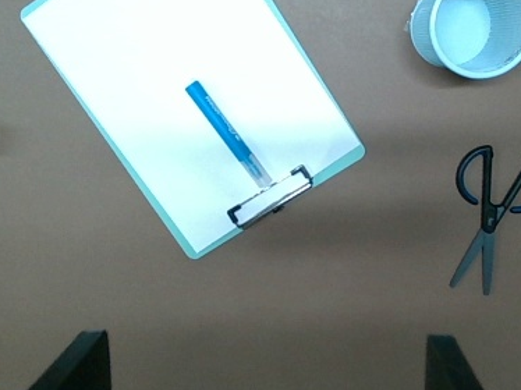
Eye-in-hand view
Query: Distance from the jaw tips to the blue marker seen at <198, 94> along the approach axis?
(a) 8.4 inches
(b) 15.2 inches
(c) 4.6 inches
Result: b
